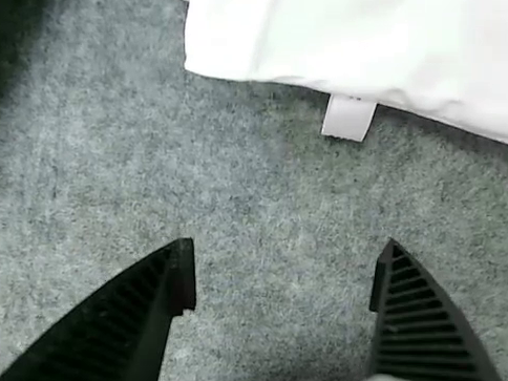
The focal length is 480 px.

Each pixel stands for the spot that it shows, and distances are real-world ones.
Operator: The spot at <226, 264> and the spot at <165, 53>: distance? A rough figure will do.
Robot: 3 inches
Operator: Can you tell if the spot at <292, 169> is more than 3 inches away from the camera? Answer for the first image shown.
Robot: yes
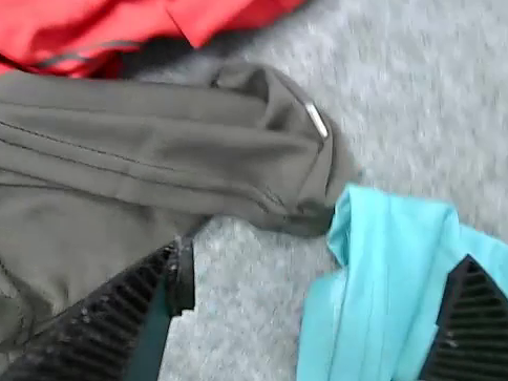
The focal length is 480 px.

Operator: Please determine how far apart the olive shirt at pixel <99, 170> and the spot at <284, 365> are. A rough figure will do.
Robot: 5 inches
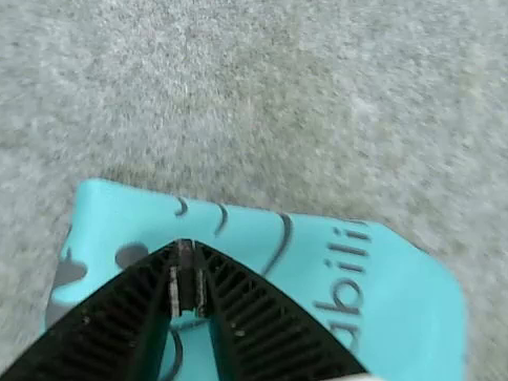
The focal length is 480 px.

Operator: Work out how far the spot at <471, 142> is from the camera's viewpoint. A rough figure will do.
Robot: 10 inches
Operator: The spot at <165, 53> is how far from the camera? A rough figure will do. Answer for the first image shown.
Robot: 6 inches
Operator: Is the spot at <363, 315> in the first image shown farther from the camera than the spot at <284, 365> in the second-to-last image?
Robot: no
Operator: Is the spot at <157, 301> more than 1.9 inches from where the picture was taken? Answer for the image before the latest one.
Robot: yes
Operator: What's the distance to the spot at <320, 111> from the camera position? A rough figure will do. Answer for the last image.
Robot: 8 inches
